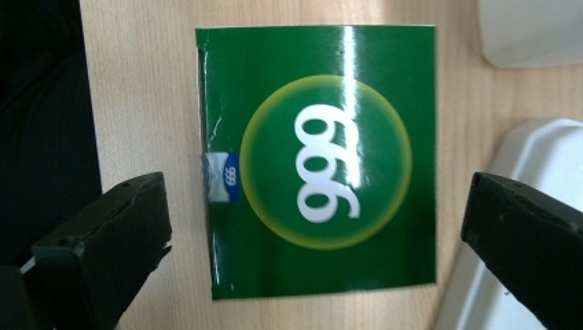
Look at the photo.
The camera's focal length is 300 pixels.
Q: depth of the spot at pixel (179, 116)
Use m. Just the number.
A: 0.162
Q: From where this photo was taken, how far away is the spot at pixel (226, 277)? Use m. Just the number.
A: 0.094
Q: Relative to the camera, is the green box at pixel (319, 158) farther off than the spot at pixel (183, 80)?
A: No
